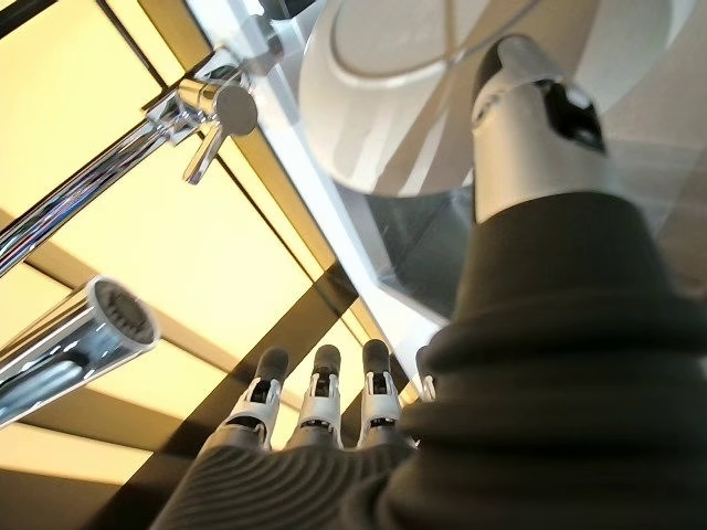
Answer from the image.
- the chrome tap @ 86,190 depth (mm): 335
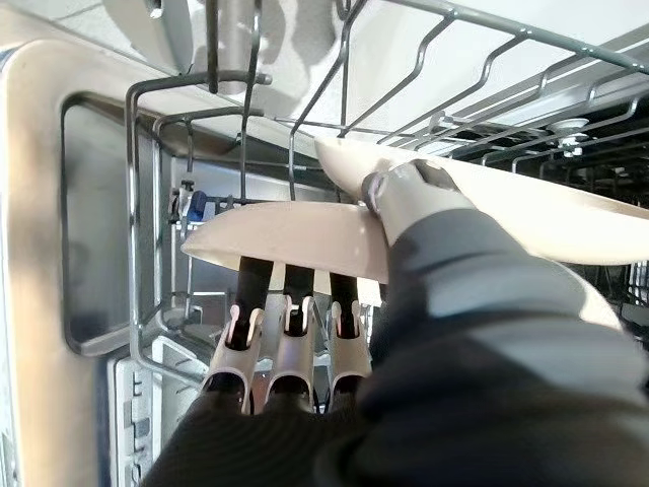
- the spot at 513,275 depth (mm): 52
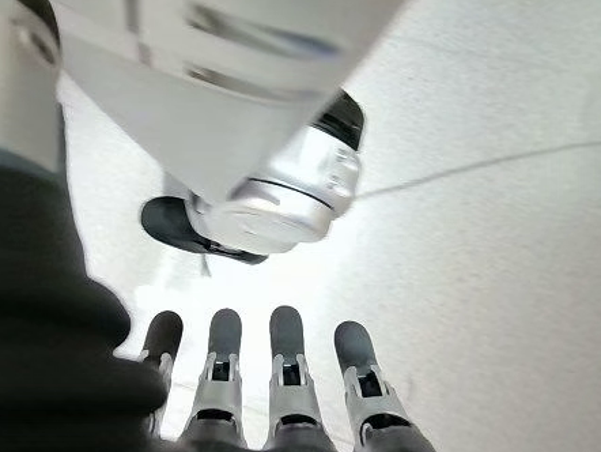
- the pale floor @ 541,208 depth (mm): 670
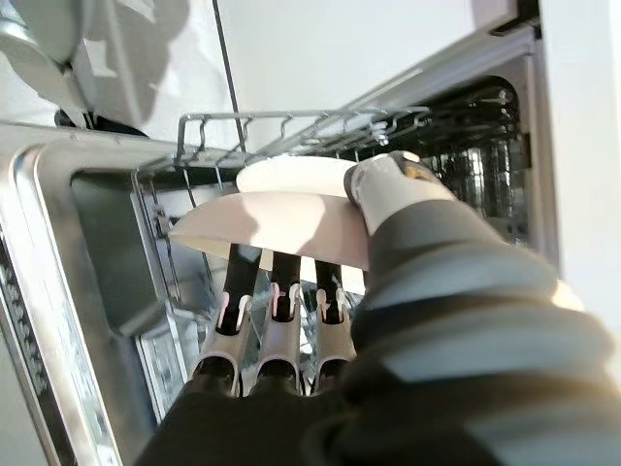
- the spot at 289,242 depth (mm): 101
